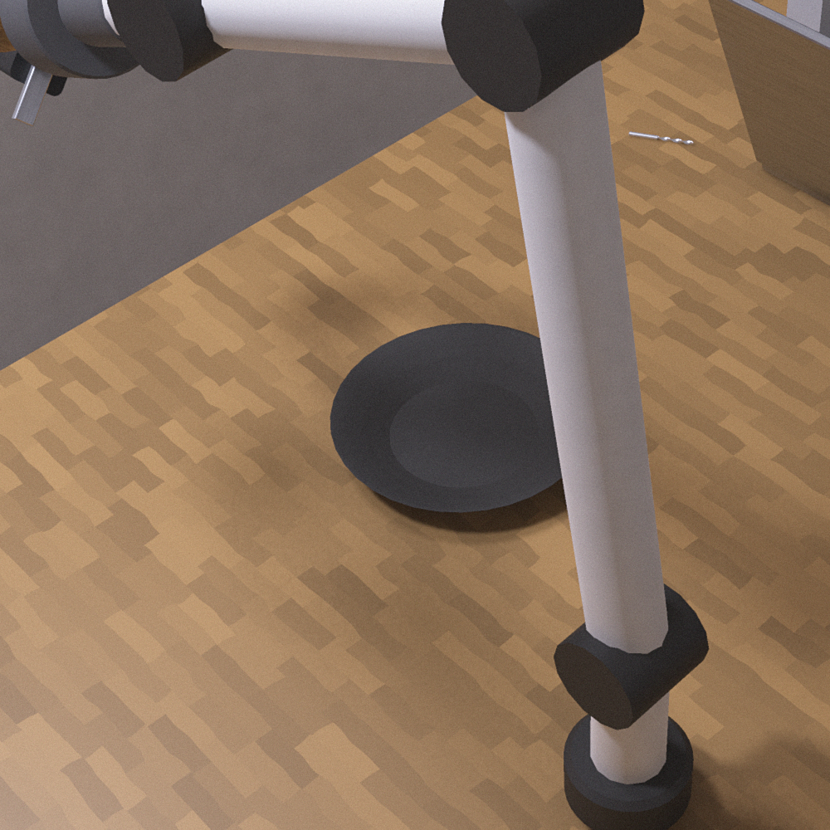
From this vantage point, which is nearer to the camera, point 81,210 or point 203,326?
point 203,326

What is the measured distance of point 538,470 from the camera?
1.180 metres

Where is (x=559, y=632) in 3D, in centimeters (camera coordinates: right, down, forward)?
(8.6, 12.9, 110.2)

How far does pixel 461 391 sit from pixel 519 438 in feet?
0.197

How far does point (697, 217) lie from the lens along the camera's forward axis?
1363mm

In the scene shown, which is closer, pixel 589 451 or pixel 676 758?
pixel 589 451

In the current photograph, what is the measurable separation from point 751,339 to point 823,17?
280mm

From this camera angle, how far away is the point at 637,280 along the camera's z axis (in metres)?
1.319

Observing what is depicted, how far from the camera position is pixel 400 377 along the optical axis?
4.098ft

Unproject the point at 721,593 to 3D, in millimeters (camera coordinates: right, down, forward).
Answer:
(185, 108, 1115)

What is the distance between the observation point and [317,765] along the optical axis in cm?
104.7

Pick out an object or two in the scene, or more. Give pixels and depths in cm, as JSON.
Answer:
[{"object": "plate", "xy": [450, 418], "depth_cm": 122.8}]

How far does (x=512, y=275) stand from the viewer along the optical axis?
1.331 metres

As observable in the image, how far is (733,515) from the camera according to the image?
1.158 m

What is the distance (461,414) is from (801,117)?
31.8 cm

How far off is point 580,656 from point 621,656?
0.021 meters

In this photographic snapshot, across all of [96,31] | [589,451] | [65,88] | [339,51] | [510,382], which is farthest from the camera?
[65,88]

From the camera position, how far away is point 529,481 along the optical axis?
1170 mm
